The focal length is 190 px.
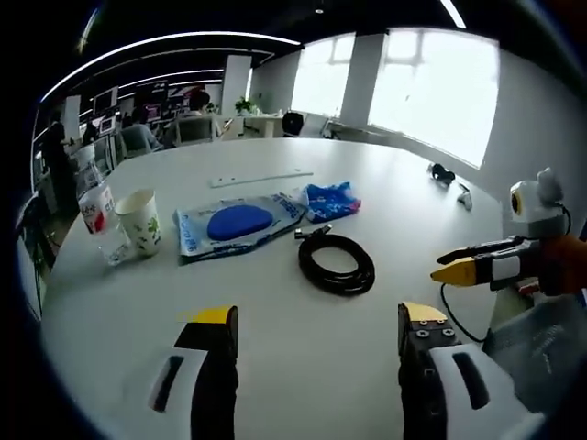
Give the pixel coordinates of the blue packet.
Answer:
(331, 199)

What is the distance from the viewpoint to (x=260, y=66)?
15.257ft

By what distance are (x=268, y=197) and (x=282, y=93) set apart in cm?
508.4

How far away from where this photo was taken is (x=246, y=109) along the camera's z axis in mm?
2908

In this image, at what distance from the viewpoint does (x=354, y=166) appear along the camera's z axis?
72.3 cm

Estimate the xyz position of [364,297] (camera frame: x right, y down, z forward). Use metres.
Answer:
(0.066, 0.089, 0.224)

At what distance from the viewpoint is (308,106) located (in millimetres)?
3574

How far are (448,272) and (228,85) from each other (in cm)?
601.7

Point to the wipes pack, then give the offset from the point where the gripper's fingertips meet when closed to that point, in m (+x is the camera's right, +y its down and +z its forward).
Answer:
[237, 224], offset (-0.114, -0.053, 0.163)

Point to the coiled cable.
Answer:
(337, 263)

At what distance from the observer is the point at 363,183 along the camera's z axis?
22.23 inches

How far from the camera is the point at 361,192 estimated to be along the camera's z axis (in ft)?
1.669

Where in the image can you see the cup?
(139, 221)

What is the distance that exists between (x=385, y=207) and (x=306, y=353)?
387mm

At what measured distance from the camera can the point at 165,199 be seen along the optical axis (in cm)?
33.9

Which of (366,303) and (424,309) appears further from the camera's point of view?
(366,303)

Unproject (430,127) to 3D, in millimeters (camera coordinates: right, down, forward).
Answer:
(1471, -1212, 1848)

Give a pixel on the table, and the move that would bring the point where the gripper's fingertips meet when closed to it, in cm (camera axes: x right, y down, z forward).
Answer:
(385, 197), offset (20.7, -12.9, 38.3)

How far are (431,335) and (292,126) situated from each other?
2.611 meters

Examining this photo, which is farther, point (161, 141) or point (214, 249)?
point (161, 141)

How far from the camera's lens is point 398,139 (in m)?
2.224

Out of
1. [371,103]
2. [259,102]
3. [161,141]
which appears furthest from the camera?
[259,102]
